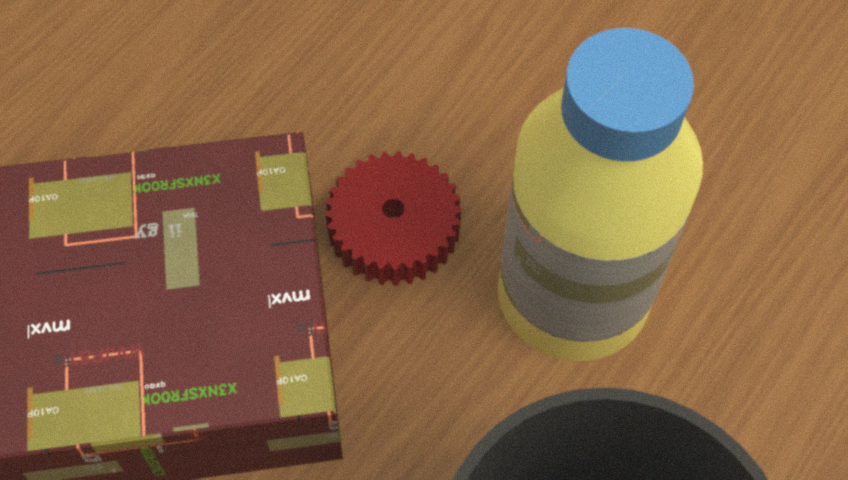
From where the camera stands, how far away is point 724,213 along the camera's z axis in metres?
0.408

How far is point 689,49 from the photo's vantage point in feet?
1.441

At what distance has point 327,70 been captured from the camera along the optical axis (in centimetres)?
43.4

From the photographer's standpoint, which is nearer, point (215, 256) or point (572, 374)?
point (215, 256)

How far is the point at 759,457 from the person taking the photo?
0.368 meters

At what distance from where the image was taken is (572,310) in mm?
351

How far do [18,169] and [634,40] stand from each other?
18.6 cm

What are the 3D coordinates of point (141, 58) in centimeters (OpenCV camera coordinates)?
(-9.9, -6.4, 43.5)

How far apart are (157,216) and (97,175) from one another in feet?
0.077

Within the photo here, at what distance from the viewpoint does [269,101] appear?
42.7 cm

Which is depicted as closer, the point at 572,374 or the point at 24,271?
the point at 24,271

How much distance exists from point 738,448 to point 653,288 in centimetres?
7.2

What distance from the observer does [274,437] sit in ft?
1.121

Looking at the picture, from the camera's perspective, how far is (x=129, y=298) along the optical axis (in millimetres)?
347

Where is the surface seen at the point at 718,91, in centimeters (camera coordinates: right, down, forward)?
(10.2, -5.2, 43.1)

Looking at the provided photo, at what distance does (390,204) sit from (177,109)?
0.280 ft
